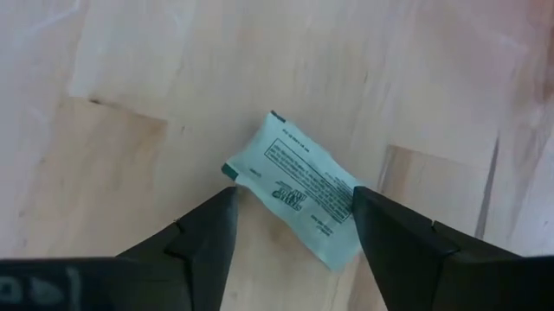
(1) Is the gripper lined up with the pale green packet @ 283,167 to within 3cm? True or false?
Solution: true
